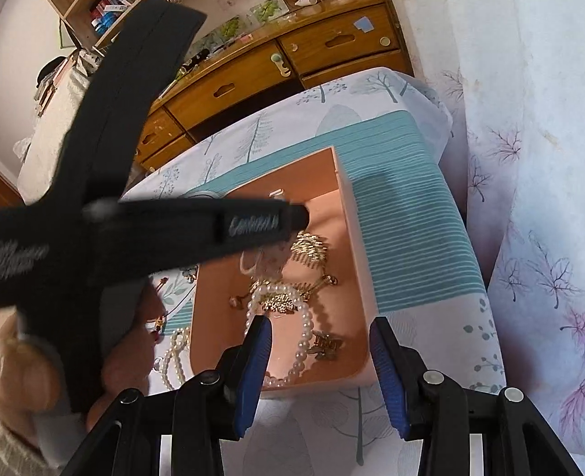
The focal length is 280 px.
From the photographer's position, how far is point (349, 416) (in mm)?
148

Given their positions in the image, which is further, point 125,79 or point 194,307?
point 194,307

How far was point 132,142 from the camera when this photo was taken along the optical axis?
0.225 ft

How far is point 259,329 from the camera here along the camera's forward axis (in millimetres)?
107

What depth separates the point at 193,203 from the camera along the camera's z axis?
2.95 inches

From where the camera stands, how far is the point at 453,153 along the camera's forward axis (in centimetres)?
53.1

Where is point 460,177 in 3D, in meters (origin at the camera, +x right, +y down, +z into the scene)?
(0.390, -0.150, 0.561)

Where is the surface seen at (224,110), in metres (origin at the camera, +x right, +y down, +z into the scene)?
(-0.257, -0.467, 0.930)

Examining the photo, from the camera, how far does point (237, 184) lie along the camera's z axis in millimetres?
356

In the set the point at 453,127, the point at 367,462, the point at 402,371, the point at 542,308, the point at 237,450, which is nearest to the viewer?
the point at 402,371

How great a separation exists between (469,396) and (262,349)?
7.7 cm

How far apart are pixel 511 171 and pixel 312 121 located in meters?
0.35

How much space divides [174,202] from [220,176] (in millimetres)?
341

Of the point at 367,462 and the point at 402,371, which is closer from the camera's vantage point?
the point at 402,371

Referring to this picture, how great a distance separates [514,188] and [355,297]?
1.344 ft

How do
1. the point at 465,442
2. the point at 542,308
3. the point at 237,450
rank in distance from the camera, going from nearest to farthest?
1. the point at 465,442
2. the point at 237,450
3. the point at 542,308

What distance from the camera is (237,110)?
3.046 feet

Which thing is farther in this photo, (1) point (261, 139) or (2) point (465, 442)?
(1) point (261, 139)

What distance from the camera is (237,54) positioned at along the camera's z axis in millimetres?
752

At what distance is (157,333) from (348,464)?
9.40 inches

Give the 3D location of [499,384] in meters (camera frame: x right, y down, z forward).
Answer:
(0.119, 0.084, 0.112)

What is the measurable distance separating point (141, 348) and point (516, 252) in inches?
15.46

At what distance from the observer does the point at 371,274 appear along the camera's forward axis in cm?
19.6
